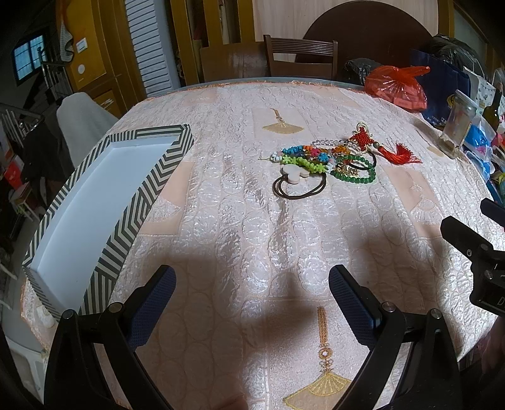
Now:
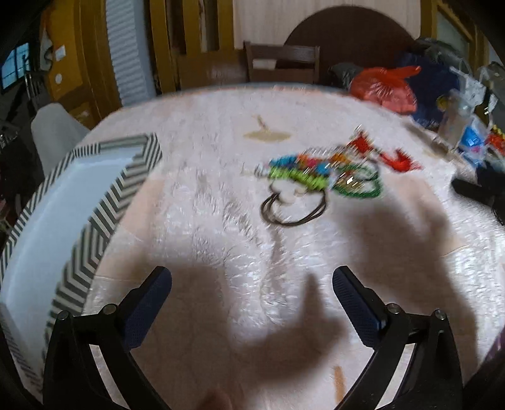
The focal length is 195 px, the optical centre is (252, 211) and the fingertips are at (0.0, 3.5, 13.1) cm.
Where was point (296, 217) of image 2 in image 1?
[299, 192]
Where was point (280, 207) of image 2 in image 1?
[287, 185]
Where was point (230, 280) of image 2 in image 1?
[246, 234]
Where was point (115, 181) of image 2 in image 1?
[159, 162]
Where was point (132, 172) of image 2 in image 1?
[171, 155]
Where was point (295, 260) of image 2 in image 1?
[295, 222]
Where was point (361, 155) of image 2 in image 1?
[361, 147]
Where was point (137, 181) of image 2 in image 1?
[174, 162]
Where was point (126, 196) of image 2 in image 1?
[165, 173]
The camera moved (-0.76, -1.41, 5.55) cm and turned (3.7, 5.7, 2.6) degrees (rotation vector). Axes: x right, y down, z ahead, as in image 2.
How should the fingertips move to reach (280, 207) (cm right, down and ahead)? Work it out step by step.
Match in image 1: (287, 185)
Lens distortion: too large to triangulate
Depth ≈ 18.4 cm
Right of the camera = (x - centre x) · depth / focal length = (280 - 252) · 18.4 / 195 = 2.6 cm
Down from the camera = (y - centre y) · depth / focal length = (207 - 211) · 18.4 / 195 = -0.4 cm
From the fingertips = (right, down, depth) - fingertips = (2.6, -0.4, 18.4) - (0.0, 3.5, 13.1) = (2.6, -3.9, 5.3) cm
If I closed now, would that point be between the fingertips? no
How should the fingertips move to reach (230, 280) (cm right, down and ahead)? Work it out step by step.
Match in image 1: (246, 234)
Lens distortion: too large to triangulate
Depth ≈ 13.6 cm
Right of the camera ≈ -1.6 cm
Down from the camera ≈ 5.0 cm
From the fingertips = (right, down, depth) - fingertips = (-1.6, 5.0, 13.6) - (0.0, 3.5, 13.1) = (-1.6, 1.5, 0.5) cm
If I closed now, would that point be between the fingertips? maybe
